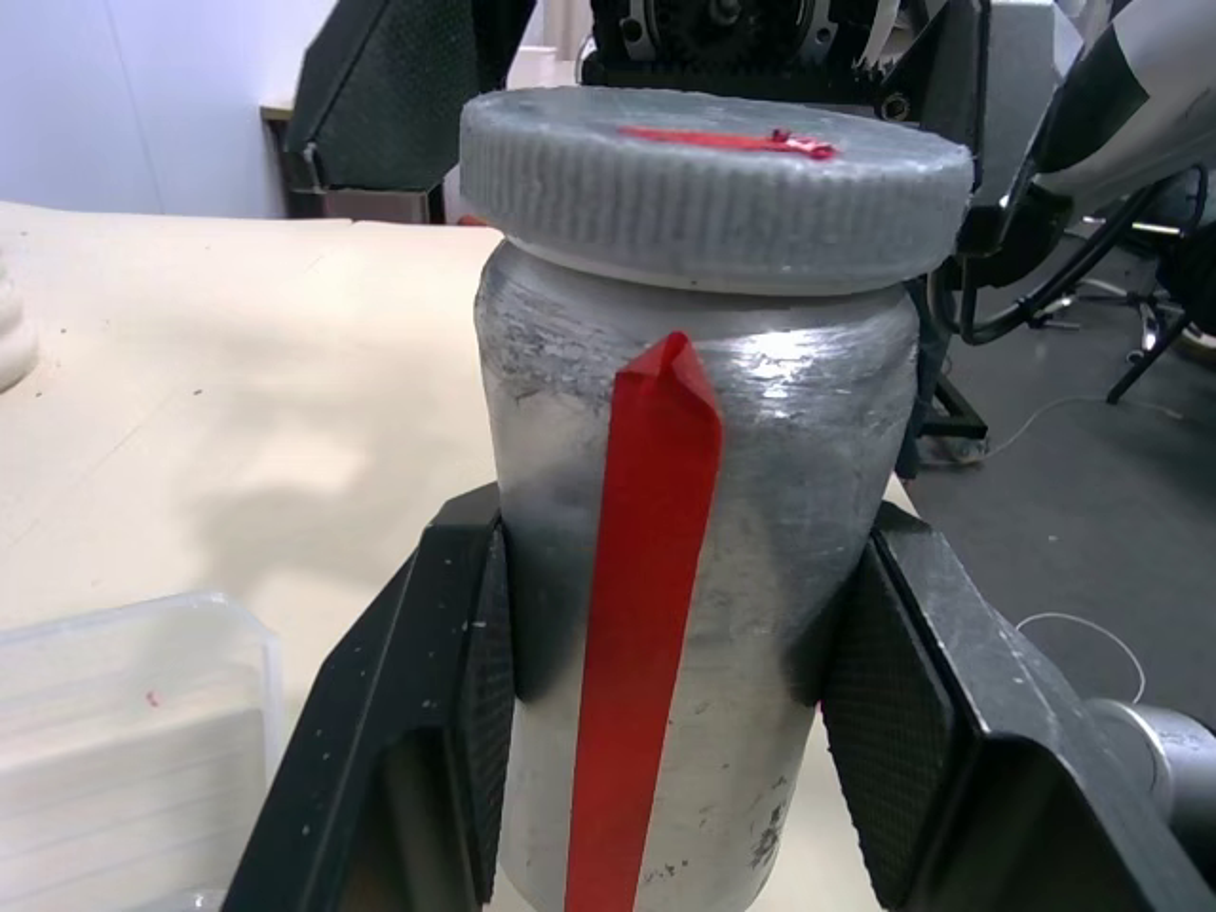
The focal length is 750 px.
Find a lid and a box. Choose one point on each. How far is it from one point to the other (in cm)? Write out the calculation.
Lid: at (713, 183), depth ≈ 5.6 cm
Box: at (113, 732), depth ≈ 24.8 cm
Difference across the image ≈ 20.9 cm
Depth difference = 24.8 - 5.6 = 19.2 cm
Distance = √(difference across the image² + depth difference²) = √(20.9² + 19.2²) = 28.4 cm
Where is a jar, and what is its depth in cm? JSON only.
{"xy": [683, 629], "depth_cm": 7.1}
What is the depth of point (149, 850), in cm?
22.0
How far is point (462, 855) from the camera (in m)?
0.07
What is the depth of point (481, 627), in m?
0.07
